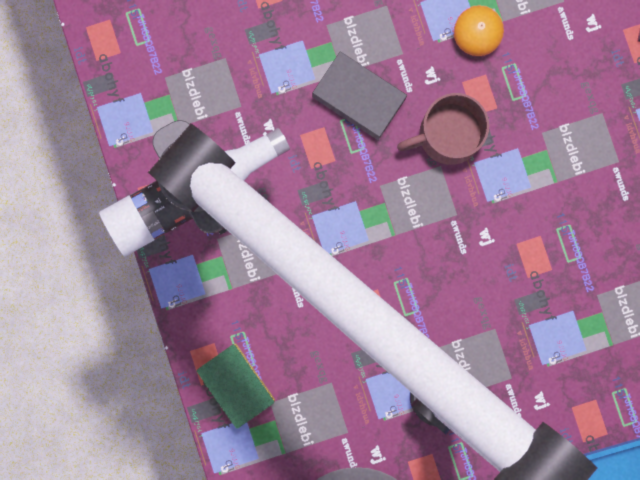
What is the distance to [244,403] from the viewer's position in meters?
1.727

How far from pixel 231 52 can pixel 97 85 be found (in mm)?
187

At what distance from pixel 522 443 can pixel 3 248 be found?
1.610m

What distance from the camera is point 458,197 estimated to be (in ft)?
5.842

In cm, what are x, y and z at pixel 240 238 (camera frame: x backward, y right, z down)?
(-120.9, -7.3, -0.1)

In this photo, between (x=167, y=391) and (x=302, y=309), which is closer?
(x=302, y=309)

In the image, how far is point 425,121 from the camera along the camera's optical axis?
1.711 metres

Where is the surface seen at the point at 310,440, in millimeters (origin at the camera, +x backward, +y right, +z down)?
(-1762, -13, 268)

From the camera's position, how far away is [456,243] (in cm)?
177.7

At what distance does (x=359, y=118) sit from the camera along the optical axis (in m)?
1.750

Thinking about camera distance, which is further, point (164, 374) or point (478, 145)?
point (164, 374)

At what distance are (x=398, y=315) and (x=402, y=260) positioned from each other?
25.10 inches

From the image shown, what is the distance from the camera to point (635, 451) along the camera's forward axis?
5.767ft

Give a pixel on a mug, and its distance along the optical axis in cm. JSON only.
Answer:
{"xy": [451, 129], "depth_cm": 178.2}

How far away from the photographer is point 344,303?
1.145 metres

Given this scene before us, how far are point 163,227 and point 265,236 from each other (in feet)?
1.195

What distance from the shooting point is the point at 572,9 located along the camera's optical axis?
1.796 metres

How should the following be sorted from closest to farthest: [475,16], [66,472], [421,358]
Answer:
[421,358]
[475,16]
[66,472]

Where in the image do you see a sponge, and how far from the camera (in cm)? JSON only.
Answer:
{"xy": [236, 385], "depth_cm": 172.8}
